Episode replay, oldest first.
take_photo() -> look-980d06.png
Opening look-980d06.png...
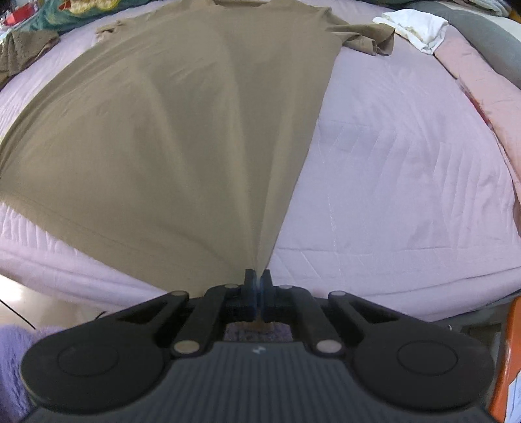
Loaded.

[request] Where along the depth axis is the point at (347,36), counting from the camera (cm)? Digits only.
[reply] 28.8
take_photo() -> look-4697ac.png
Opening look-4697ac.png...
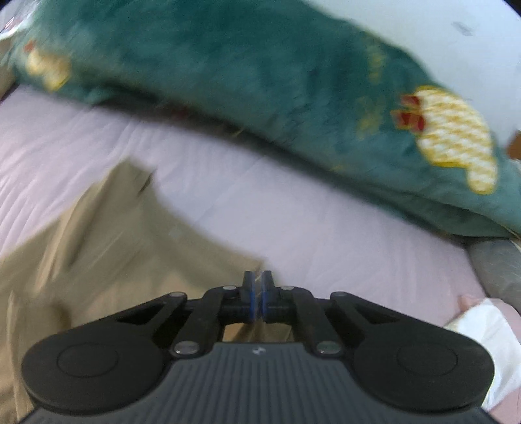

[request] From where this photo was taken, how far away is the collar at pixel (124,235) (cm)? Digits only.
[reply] 19.8
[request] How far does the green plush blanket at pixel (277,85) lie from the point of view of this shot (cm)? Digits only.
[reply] 29.7
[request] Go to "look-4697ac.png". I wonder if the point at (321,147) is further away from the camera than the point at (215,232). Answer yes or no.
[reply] yes
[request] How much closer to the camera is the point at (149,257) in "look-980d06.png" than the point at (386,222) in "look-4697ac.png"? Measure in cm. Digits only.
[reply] 24.7
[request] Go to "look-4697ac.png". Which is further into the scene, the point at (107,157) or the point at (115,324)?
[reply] point at (107,157)
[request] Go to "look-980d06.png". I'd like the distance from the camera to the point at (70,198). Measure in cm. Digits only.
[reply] 16.4
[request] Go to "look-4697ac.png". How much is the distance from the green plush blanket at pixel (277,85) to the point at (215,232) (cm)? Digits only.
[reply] 21.6
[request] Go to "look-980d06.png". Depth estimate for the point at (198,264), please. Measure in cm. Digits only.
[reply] 15.6
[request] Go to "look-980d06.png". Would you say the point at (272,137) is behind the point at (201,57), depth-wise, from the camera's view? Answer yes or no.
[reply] no
